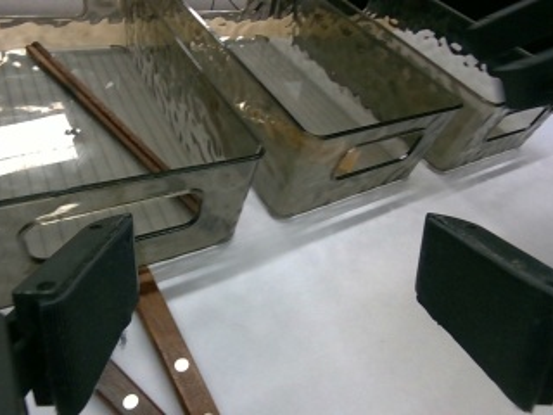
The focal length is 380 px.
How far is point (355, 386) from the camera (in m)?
0.200
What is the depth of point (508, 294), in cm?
7.0
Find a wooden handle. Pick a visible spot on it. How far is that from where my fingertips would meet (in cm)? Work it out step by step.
Where the fingertips would meet: at (280, 233), depth ≈ 11.4 cm
Wooden handle: at (196, 396), depth ≈ 17.2 cm
Forward = object depth - fingertip depth = 17.2 - 11.4 = 5.8 cm
Right of the fingertips ≈ -3.4 cm
Down from the fingertips ≈ 8.0 cm
Straight-line distance = √(forward² + right² + down²) = √(5.8² + (-3.4)² + 8.0²) = 10.4 cm
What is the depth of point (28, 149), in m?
0.261
